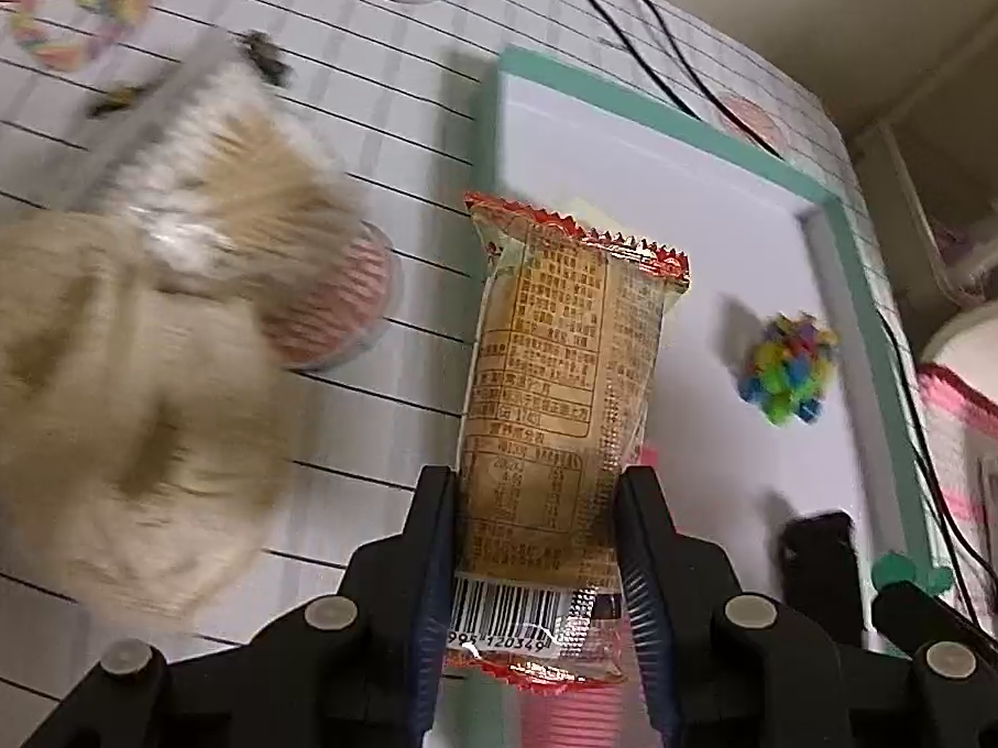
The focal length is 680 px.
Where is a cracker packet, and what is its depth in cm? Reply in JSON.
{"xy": [573, 305], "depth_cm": 12.5}
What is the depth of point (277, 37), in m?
0.270
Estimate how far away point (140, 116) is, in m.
0.166
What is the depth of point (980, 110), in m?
0.547
